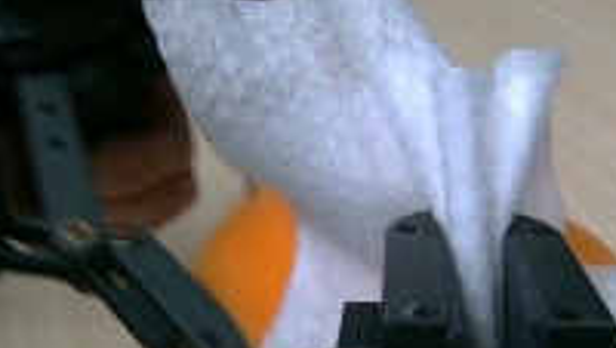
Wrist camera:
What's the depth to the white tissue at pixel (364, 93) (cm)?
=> about 12.0 centimetres
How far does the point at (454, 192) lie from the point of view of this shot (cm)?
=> about 9.4 centimetres
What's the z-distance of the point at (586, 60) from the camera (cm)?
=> about 39.0 centimetres
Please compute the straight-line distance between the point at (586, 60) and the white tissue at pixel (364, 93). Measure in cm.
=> about 31.7 centimetres
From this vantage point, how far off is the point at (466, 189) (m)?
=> about 0.093 metres
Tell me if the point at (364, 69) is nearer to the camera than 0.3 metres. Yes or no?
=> yes
